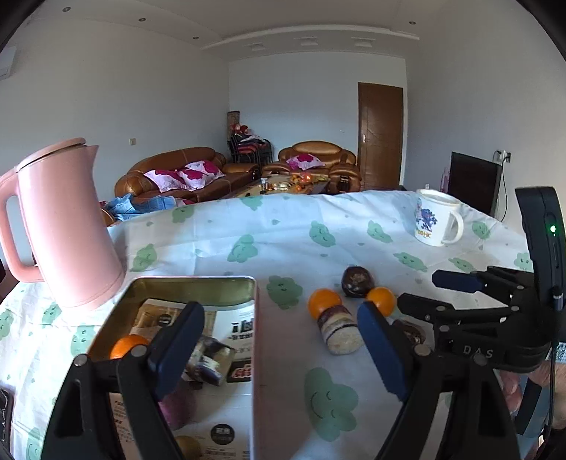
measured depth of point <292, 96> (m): 3.8
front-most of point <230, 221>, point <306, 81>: point <230, 221>
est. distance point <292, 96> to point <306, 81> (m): 0.4
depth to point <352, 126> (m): 3.8
